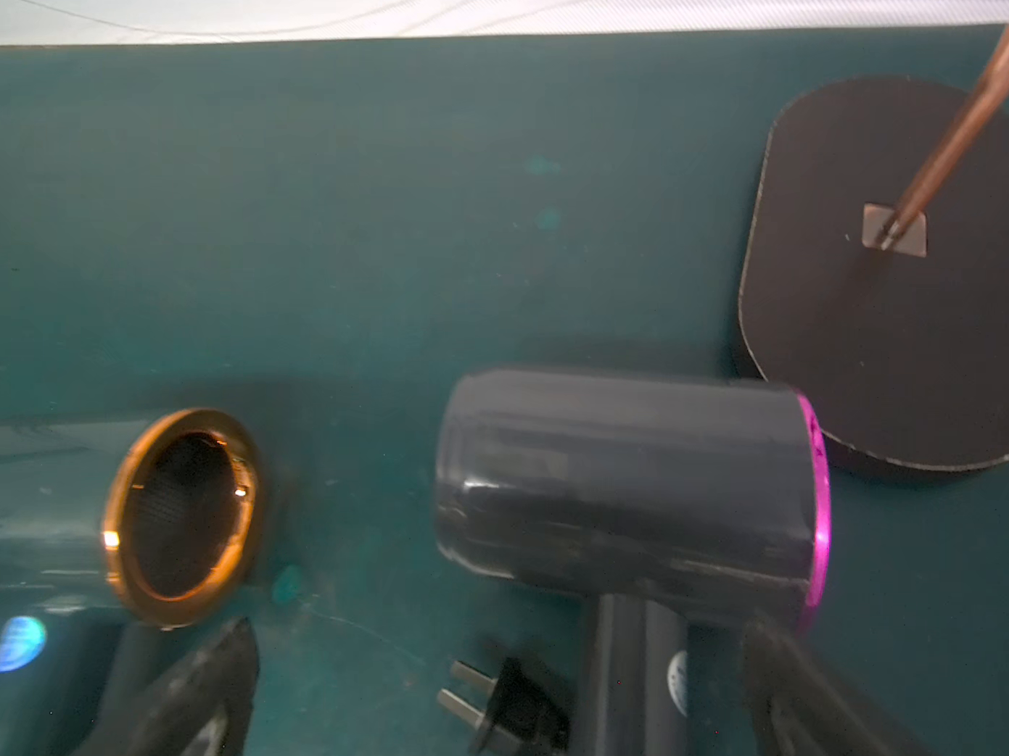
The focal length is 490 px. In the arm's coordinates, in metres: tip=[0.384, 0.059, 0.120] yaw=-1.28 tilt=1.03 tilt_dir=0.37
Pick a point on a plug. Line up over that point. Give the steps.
Plug: pixel (521, 727)
Spot straight below the gripper: (530, 673)
Error right in the image ≈ -0.003 m
Error up in the image ≈ -0.016 m
Image right, in the arm's axes = (cos(yaw), sin(yaw)) = (cos(-1.28), sin(-1.28)) = (0.287, -0.958)
Image up, in the arm's axes = (-sin(yaw), cos(yaw)) = (0.958, 0.287)
Move = error right * image right + error up * image up = -0.003 * (0.287, -0.958) + (-0.016) * (0.958, 0.287) = (-0.016, -0.002) m
New position = tip + move = (0.384, 0.059) + (-0.016, -0.002) = (0.368, 0.057) m
Length of the move = sqrt((-0.016)^2 + (-0.002)^2) = 0.016 m
Lined up before moving (within 0.02 m)? 0.016 < 0.02, so yes
